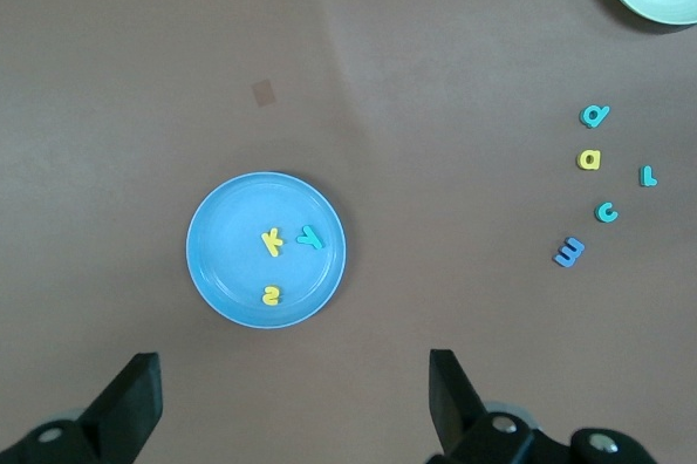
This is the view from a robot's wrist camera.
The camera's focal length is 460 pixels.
Prompt: Say whether the arm needs to shift left or right to align with the blue plate @ <232, 264>. Format: JSON
Response: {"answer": "left"}

Prompt: gripper pushed 32 cm where it points... still short of the blue plate @ <232, 264>? Format: JSON
Response: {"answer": true}

